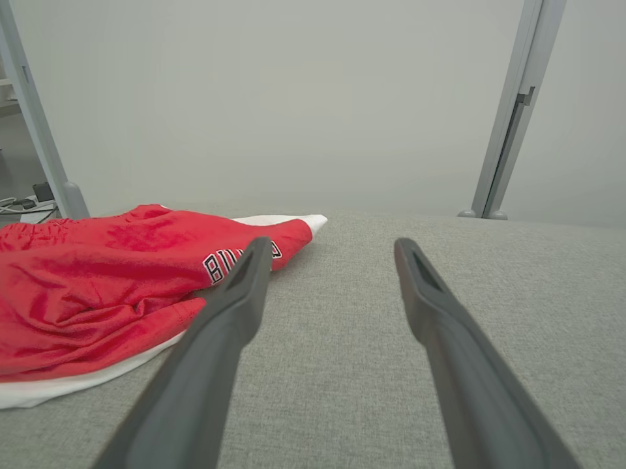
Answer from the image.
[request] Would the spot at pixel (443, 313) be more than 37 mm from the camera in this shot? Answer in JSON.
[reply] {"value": true}
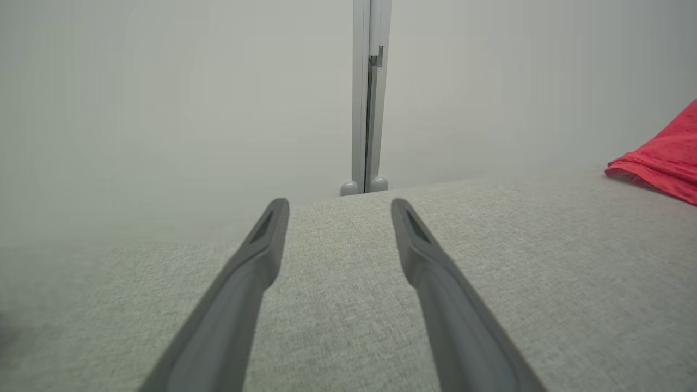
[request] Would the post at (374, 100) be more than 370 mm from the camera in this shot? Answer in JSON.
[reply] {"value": true}
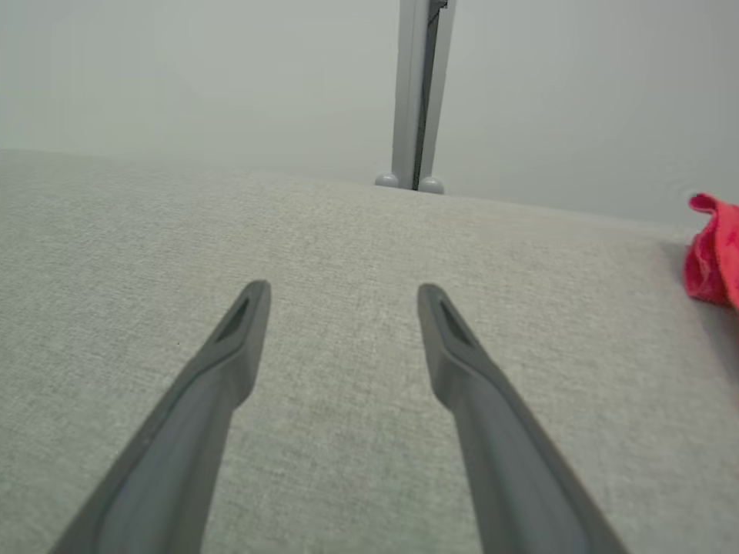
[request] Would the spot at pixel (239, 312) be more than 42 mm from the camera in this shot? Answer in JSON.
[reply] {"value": true}
